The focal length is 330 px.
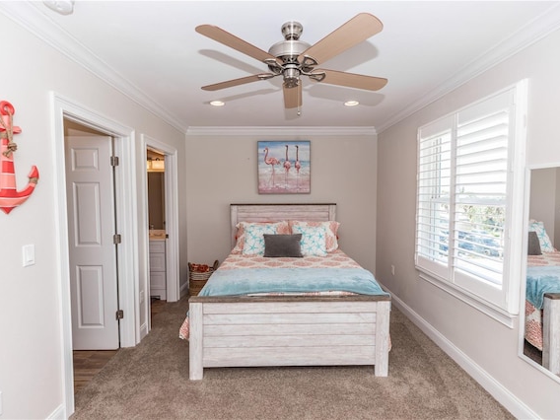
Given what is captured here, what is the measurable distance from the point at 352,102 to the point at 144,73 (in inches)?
78.3

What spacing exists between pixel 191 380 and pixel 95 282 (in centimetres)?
128

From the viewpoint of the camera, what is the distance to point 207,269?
4.44 m

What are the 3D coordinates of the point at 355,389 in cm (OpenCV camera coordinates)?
(54, 130, 235)

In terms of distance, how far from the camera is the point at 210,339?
249 cm

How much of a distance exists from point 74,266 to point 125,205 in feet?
2.41

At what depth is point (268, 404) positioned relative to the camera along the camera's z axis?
7.22 feet

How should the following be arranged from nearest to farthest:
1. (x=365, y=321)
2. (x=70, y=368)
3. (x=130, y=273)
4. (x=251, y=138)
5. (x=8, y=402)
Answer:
(x=8, y=402), (x=70, y=368), (x=365, y=321), (x=130, y=273), (x=251, y=138)

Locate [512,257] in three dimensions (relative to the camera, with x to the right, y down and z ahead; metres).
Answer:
(1.47, 0.30, 2.07)

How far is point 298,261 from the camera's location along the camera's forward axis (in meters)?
3.43

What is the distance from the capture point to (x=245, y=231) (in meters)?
4.03

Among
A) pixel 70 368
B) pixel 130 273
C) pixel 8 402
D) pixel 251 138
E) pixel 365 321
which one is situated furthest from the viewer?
pixel 251 138

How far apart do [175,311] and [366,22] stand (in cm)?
368

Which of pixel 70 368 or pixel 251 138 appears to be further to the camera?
pixel 251 138

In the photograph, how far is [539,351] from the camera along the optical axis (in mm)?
1878

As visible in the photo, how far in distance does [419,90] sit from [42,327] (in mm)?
3383

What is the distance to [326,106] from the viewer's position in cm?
359

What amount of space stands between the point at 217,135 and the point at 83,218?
2274mm

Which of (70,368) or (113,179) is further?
(113,179)

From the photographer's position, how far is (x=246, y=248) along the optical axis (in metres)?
3.86

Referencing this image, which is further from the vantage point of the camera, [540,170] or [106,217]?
[106,217]

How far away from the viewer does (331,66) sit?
2.44 m

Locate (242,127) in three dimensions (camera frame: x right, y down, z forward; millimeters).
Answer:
(-532, -1153, 4572)
